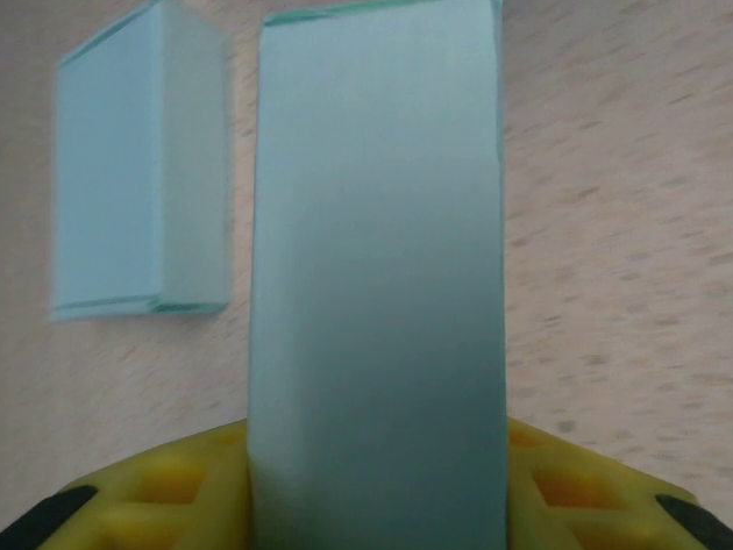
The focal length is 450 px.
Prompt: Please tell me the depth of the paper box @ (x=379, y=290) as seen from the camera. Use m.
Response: Approximately 0.067 meters.

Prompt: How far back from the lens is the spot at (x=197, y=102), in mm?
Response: Approximately 226 millimeters.

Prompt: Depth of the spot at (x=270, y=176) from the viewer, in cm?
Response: Approximately 7.2 centimeters.

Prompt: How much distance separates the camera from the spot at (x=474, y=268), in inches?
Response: Approximately 2.5 inches.

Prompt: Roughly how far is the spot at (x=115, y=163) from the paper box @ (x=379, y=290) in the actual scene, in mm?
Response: Approximately 213 millimeters.

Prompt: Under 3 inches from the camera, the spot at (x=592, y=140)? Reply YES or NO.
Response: NO.

